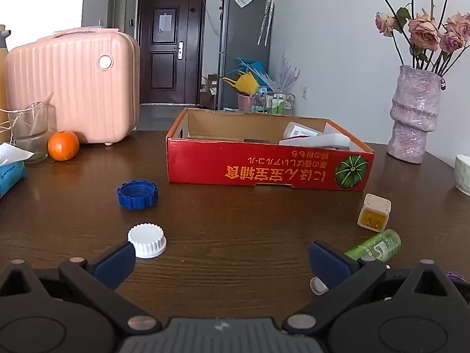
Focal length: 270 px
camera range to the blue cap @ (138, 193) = 34.5cm
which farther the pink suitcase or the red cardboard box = the pink suitcase
